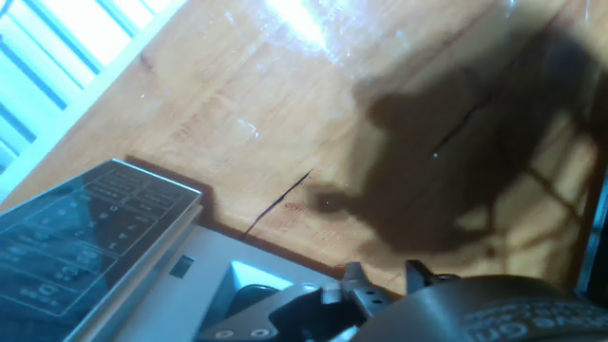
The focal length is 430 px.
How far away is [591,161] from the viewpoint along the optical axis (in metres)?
0.359

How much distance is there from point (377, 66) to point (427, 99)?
4.9 centimetres

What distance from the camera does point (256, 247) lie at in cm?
39.6

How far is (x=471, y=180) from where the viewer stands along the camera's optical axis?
36.8 centimetres

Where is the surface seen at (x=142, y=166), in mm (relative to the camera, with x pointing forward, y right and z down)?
(379, -147, -5)

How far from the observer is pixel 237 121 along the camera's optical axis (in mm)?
363

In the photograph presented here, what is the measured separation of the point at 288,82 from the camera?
0.351 metres

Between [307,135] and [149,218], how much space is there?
14.4 cm

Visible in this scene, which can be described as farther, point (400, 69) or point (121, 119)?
point (121, 119)

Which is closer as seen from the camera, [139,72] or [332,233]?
[139,72]

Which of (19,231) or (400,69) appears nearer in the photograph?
(19,231)

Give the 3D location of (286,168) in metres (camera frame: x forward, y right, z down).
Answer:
(0.373, -0.021, -0.004)

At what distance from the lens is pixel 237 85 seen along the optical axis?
0.354 metres

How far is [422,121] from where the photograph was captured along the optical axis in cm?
35.6

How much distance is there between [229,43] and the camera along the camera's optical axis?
13.57 inches

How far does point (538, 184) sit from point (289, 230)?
21.8 cm

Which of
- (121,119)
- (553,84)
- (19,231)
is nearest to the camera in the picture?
(19,231)

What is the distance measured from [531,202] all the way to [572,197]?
0.111 ft

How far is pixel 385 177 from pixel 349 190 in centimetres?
3.3

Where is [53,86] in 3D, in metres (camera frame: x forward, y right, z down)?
(0.363, -0.216, -0.072)

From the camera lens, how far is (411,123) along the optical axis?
0.357m

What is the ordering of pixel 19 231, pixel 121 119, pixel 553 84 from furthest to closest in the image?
1. pixel 121 119
2. pixel 553 84
3. pixel 19 231

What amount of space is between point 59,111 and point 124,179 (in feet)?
0.343
